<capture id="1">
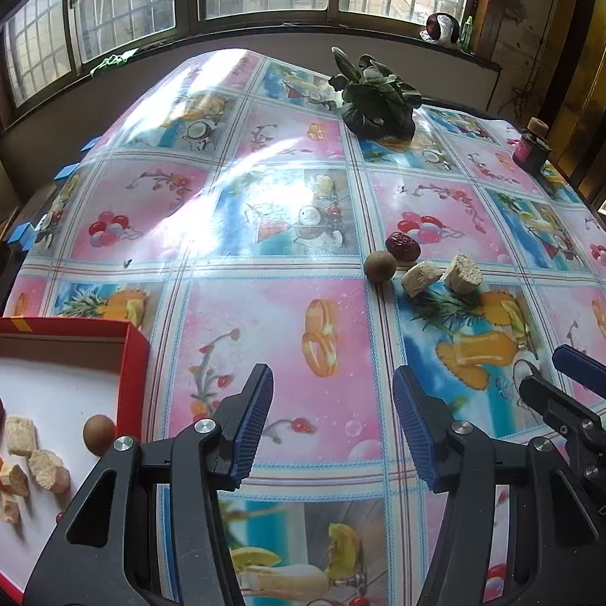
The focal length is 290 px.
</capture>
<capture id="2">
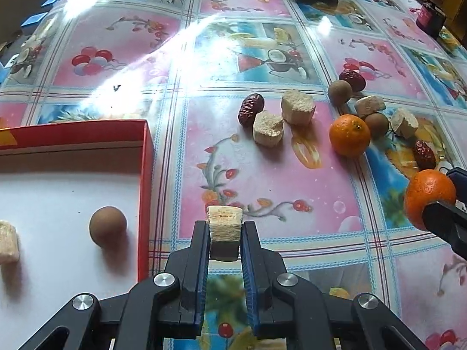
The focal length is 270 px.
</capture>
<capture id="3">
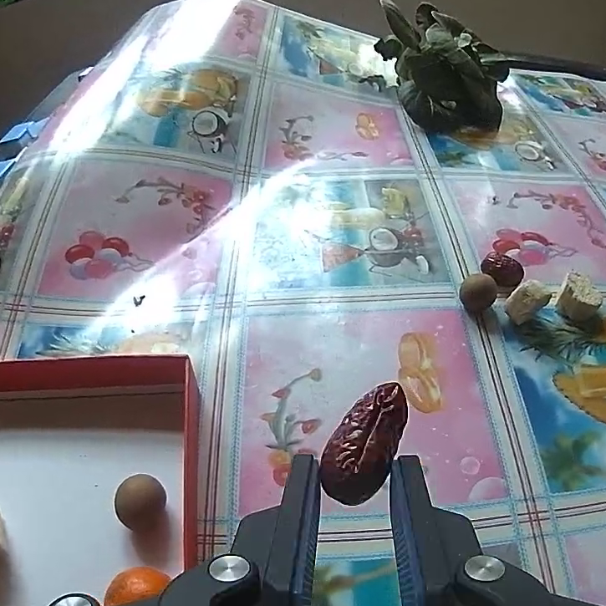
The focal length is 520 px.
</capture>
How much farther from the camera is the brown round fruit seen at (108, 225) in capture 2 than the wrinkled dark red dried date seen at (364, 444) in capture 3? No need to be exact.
21 millimetres
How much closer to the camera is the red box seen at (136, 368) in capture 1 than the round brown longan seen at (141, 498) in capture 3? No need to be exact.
59 millimetres
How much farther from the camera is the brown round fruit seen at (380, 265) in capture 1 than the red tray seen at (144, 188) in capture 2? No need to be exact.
38 millimetres
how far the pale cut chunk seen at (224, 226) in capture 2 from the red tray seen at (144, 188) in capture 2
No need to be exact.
67 millimetres
